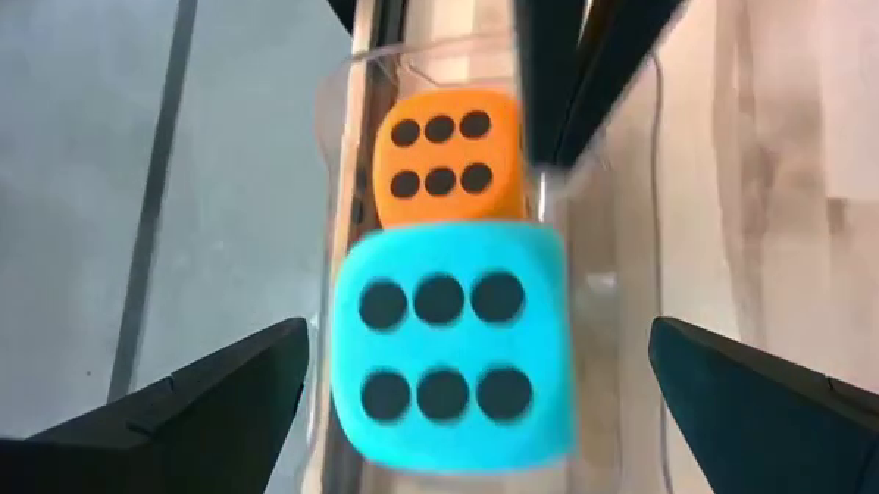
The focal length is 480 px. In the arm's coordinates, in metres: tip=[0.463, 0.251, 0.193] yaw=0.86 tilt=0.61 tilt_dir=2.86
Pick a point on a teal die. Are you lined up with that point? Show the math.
Teal die: at (447, 343)
Where the gripper would land, going straight down: (506, 337)
Error right in the picture ≈ -0.019 m
Error up in the picture ≈ -0.001 m
Picture right, in the arm's axes = (cos(yaw), sin(yaw)) = (cos(0.86), sin(0.86)) = (0.652, 0.758)
Picture up, in the arm's axes = (-sin(yaw), cos(yaw)) = (-0.758, 0.652)
Move = error right × picture right + error up × picture up = -0.019 × (0.652, 0.758) + (-0.001) × (-0.758, 0.652) = (-0.012, -0.015) m
Target = tip + move = (0.463, 0.251) + (-0.012, -0.015) = (0.451, 0.236) m
Distance to move = √((-0.012)² + (-0.015)²) = 0.019 m
Lined up (within 0.02 m)? 0.019 < 0.02, so yes
